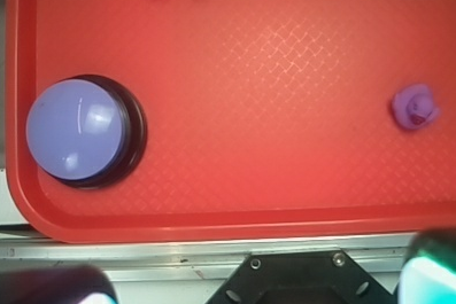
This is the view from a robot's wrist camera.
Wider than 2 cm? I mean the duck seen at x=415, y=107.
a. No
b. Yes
b

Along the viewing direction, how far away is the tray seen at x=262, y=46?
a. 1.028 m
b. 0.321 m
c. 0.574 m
b

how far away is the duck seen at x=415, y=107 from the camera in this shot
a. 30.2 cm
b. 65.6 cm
a

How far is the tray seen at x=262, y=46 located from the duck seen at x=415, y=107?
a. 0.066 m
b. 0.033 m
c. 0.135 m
c

